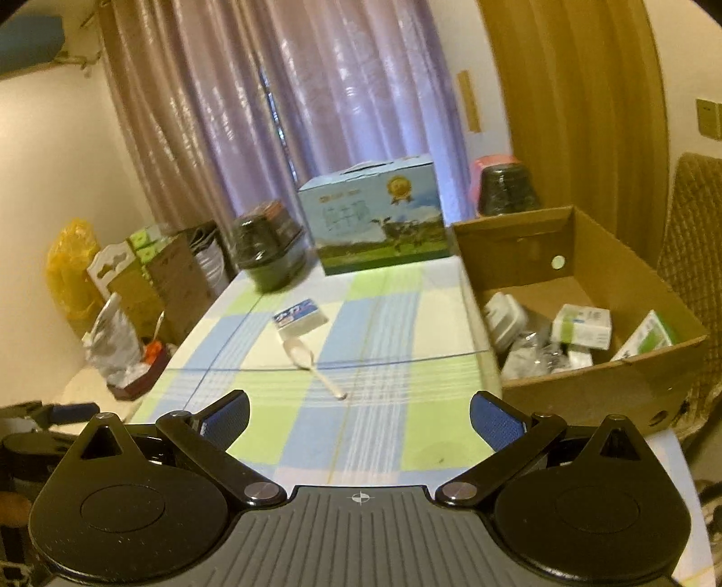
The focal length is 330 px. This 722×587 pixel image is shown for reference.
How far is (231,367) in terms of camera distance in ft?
1.854

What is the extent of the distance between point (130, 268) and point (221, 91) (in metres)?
0.986

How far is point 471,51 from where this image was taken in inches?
27.94

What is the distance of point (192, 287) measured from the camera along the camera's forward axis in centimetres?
146.1

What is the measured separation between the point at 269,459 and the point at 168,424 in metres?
0.343

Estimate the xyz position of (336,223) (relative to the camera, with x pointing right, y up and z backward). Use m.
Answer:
(-0.047, 0.180, -0.676)

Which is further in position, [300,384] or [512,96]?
[512,96]

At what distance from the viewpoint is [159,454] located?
0.074m

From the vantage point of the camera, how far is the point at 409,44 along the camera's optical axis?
113.3 cm

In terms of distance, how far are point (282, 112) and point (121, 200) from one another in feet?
3.922

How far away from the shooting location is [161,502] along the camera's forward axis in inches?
1.85

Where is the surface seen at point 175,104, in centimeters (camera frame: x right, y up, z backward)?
(-99.9, 112.9, -138.4)

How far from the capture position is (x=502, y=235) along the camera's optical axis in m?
0.487

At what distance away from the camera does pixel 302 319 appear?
0.582 metres

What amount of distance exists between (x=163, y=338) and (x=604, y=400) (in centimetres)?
146.3

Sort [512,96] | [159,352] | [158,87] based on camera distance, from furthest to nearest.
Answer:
[158,87] > [159,352] > [512,96]

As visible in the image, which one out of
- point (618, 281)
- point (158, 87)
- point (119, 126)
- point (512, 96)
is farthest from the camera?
point (119, 126)

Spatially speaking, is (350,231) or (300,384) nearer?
(300,384)

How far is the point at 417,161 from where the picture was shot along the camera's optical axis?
0.607 meters

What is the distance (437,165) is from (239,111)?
1.021 meters

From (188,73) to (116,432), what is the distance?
1.977 metres

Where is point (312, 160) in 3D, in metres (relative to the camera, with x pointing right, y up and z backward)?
(-0.228, 0.744, -1.532)

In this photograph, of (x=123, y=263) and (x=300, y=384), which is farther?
(x=123, y=263)
